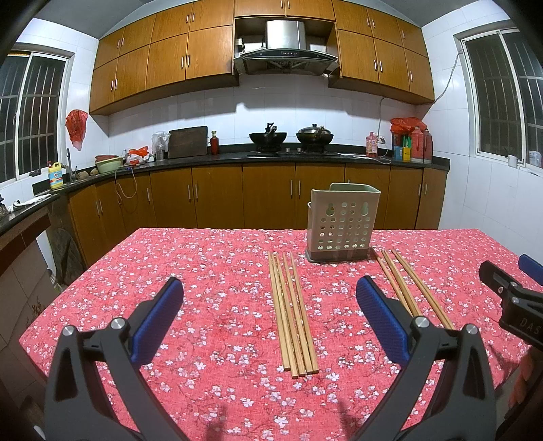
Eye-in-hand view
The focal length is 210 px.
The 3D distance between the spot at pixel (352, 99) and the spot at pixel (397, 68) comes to 0.61 m.
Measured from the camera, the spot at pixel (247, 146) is 1.90 m away.
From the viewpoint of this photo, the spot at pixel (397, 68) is 1.29 m away.
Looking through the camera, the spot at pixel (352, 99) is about 1.75 m away.
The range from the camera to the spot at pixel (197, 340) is 0.22 m.
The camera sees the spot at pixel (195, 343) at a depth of 0.21 m.
